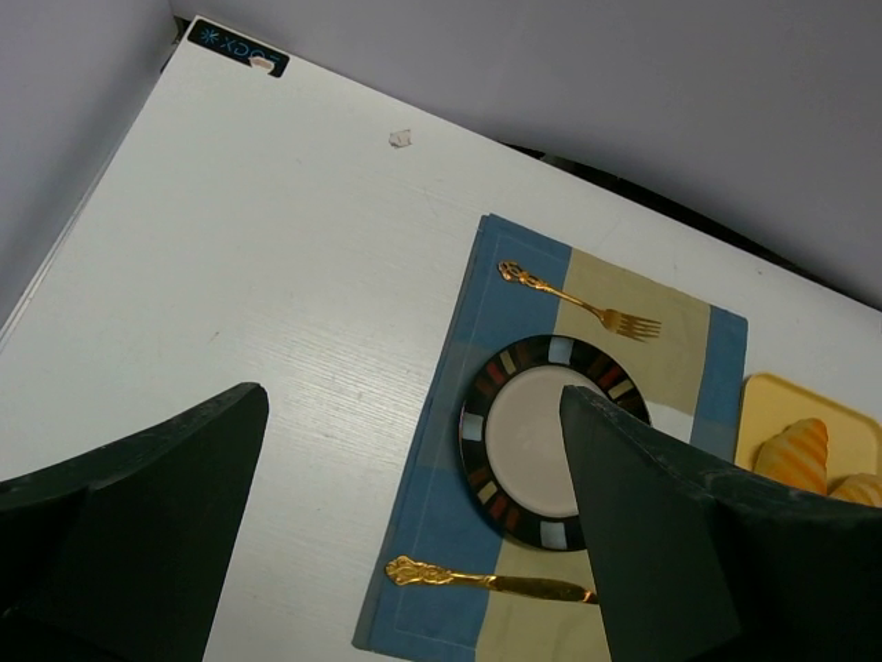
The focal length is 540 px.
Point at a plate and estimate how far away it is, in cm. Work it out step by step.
Location: (513, 454)
Edge pixels: (496, 525), (589, 345)
Size in pixels = √((589 - 496)² + (525 - 345)²) = 203 px
Actual size ≈ 21.9 cm
Distance = focal length · actual size / size in pixels = 540 · 21.9 / 203 = 58.3 cm
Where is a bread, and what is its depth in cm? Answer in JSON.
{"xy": [791, 458], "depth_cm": 61.1}
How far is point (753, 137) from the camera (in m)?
0.585
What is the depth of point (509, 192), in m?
0.656
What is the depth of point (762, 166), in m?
0.617
